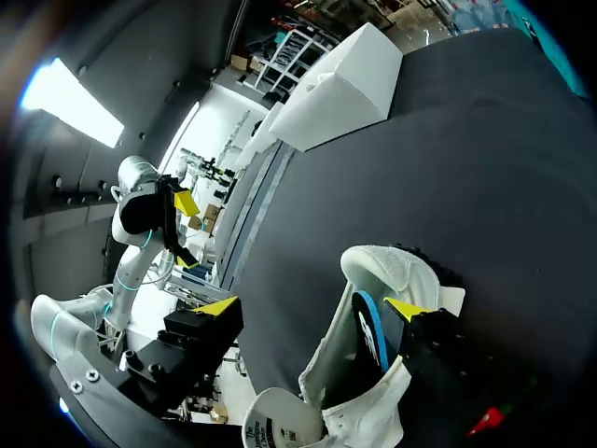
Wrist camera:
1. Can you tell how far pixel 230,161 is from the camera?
About 3.675m
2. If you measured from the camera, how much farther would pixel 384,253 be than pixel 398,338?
About 0.038m
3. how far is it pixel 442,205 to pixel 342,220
About 0.175m
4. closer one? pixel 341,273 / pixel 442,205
Pixel 442,205
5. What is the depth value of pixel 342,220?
About 0.335m
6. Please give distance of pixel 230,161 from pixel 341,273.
About 4.091m
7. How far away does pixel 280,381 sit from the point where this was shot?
About 0.297m
